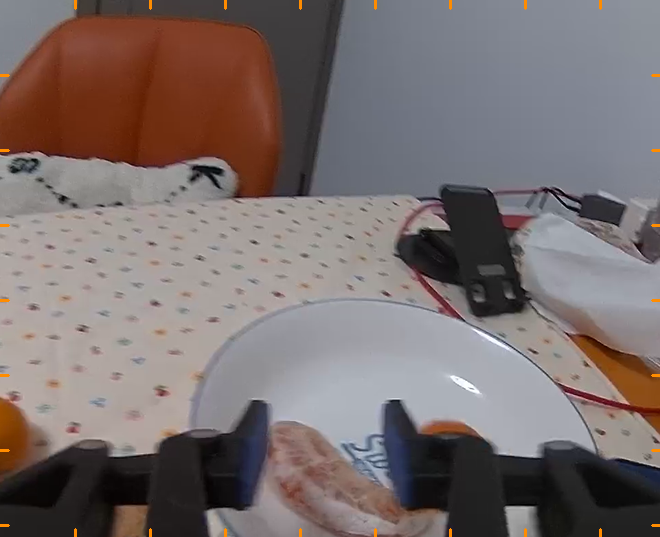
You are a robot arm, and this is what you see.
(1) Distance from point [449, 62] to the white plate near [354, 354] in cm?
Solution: roughly 109.8 cm
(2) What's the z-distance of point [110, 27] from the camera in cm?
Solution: roughly 70.1 cm
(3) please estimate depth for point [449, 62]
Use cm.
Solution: roughly 119.4 cm
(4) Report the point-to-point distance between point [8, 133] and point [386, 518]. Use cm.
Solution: roughly 74.4 cm
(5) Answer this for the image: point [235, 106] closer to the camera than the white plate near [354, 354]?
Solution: no
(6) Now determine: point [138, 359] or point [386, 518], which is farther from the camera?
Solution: point [138, 359]
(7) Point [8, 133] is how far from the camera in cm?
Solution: roughly 64.2 cm
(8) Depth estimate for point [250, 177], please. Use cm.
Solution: roughly 67.7 cm
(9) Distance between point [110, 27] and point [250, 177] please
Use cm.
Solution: roughly 36.0 cm
